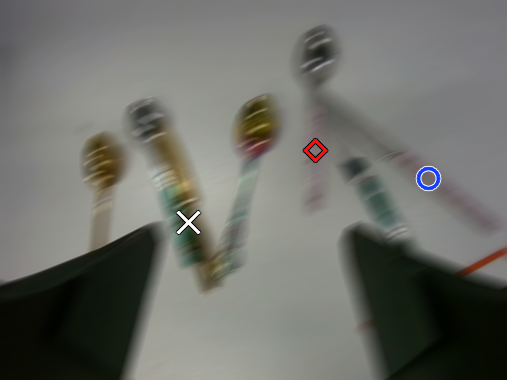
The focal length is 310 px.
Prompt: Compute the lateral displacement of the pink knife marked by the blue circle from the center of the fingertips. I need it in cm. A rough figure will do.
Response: right 18cm

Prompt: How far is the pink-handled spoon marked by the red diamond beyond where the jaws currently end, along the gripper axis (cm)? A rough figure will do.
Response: 18cm

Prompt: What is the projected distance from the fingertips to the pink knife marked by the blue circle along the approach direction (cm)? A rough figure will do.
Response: 14cm

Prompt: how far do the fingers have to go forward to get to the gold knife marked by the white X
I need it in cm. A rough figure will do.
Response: 13cm

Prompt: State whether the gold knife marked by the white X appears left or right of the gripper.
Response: left

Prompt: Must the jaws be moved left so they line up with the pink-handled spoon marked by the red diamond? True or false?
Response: false

